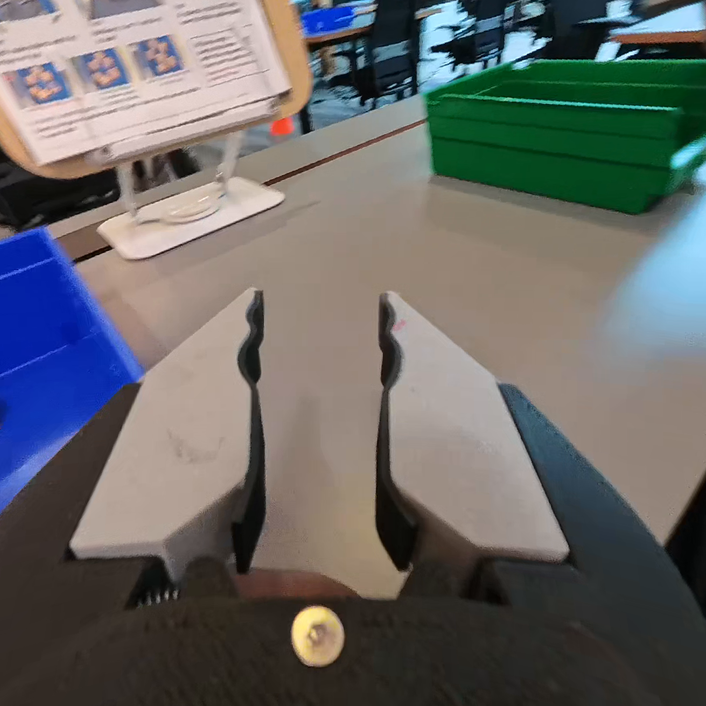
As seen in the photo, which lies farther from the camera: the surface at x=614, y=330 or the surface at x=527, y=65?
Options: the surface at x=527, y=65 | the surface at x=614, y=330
the surface at x=527, y=65
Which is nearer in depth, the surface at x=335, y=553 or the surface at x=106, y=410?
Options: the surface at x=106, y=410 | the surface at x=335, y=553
the surface at x=106, y=410
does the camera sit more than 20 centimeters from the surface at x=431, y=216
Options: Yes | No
Yes
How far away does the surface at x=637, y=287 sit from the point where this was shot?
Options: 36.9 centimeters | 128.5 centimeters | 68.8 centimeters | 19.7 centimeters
36.9 centimeters
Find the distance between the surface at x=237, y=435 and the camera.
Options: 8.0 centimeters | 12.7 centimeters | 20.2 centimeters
8.0 centimeters
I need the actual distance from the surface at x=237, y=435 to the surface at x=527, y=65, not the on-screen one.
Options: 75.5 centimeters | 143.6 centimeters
75.5 centimeters
